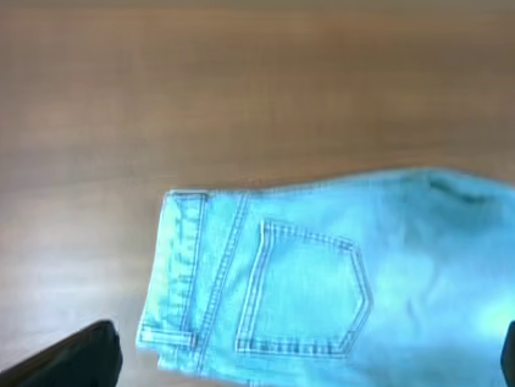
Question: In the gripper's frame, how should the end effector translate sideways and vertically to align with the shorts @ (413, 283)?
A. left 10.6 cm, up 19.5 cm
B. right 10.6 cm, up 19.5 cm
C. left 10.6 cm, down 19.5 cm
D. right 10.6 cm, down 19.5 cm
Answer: D.

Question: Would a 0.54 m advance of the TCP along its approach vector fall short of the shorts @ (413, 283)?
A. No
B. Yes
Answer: A.

